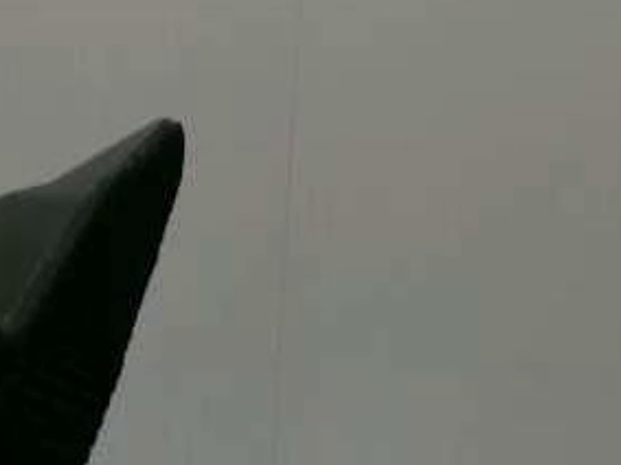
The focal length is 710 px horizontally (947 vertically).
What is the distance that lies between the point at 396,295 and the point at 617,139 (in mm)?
277

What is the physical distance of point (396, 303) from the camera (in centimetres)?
66.9

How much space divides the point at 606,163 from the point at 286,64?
0.344 meters

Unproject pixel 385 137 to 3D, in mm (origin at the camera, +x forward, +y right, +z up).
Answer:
(681, 74, 70)

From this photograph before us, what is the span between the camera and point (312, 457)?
25.65 inches

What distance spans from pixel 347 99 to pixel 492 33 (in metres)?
0.163

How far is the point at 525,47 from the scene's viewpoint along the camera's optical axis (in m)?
0.710

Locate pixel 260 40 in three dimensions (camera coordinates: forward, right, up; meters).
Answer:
(0.668, -0.045, 0.135)

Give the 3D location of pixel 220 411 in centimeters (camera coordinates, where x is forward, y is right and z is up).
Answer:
(64.0, -7.4, -11.5)

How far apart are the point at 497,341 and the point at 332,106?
233mm

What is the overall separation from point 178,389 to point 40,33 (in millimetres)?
258

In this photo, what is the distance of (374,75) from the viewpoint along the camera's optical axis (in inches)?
26.91

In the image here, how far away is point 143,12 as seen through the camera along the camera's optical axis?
2.136 feet

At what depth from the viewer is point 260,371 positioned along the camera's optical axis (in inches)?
25.44

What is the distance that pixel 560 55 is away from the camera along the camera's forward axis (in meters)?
0.716

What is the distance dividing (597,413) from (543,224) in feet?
0.498

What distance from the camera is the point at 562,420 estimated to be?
688 millimetres

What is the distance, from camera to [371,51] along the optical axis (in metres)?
0.685
